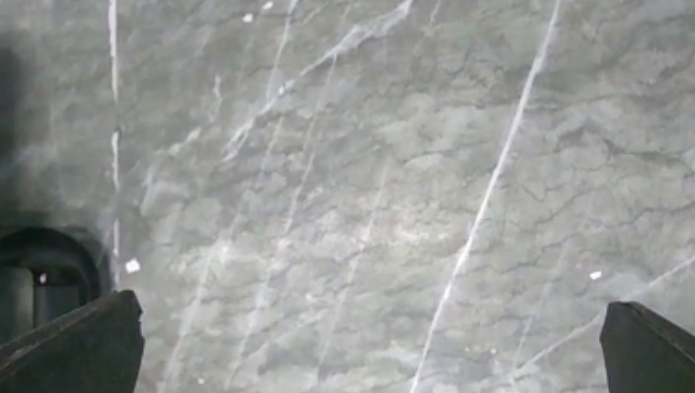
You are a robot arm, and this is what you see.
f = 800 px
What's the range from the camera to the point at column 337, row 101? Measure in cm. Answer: 33.0
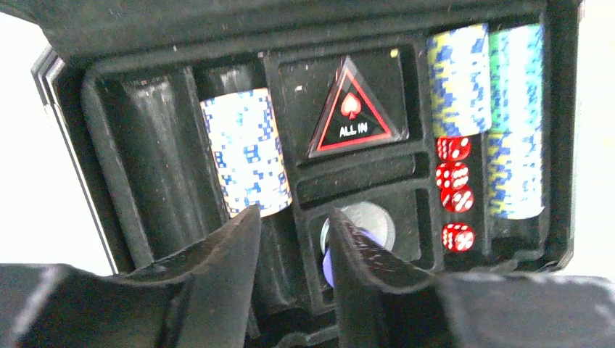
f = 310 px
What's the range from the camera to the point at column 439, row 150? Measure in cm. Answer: 24.0
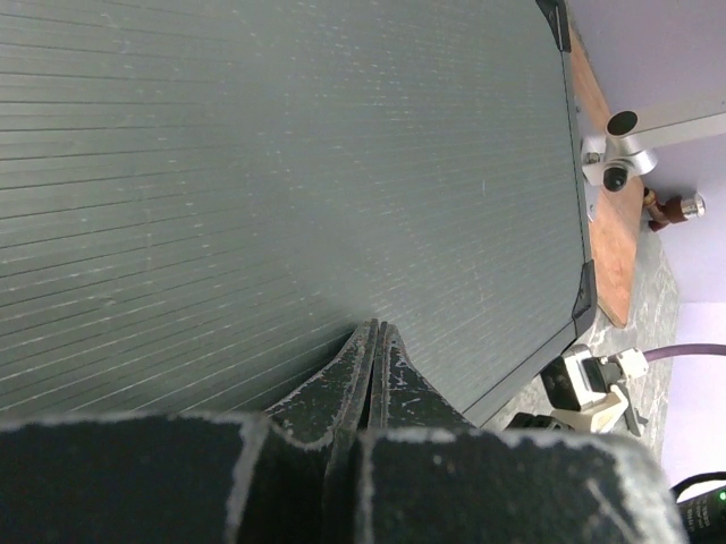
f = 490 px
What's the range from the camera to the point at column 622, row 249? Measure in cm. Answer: 60.8
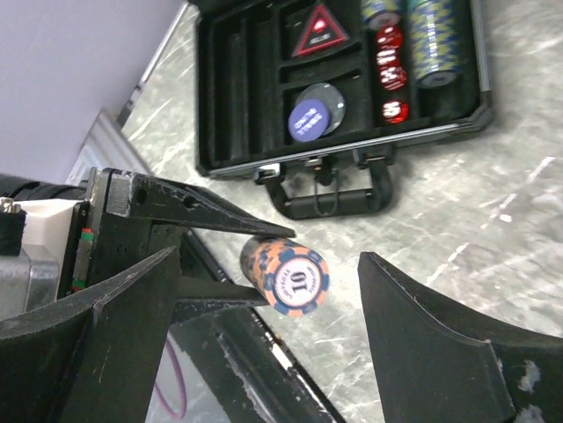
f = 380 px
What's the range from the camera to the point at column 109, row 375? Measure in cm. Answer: 9.0
